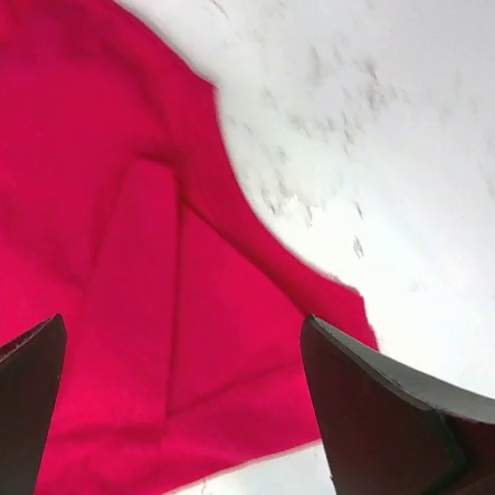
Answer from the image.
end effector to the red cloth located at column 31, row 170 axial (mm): 139
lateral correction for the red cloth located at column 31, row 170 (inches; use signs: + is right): -4
